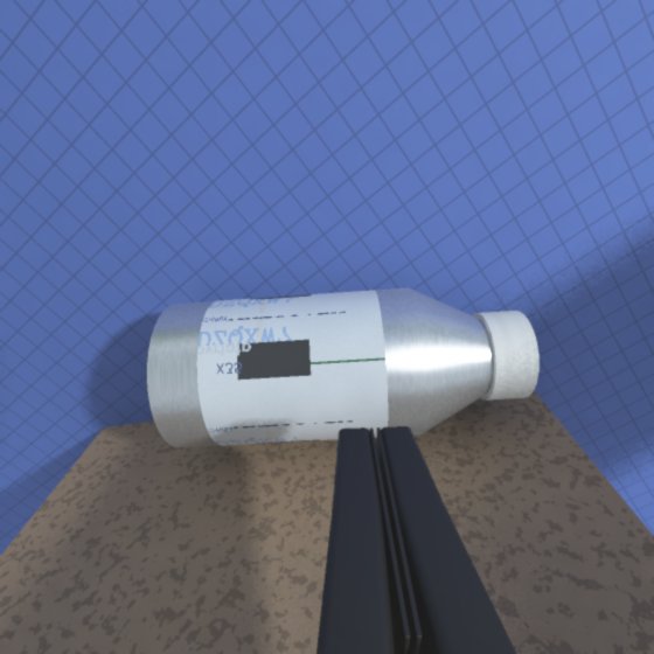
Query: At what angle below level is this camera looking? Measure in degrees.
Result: 65°.
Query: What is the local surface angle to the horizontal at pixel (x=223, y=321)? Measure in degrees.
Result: 68°.
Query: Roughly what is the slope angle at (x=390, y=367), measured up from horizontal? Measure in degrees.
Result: 26°.
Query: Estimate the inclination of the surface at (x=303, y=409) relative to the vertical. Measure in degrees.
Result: 89°.
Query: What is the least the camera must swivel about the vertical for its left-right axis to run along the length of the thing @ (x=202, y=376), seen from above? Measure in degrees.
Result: 4°.
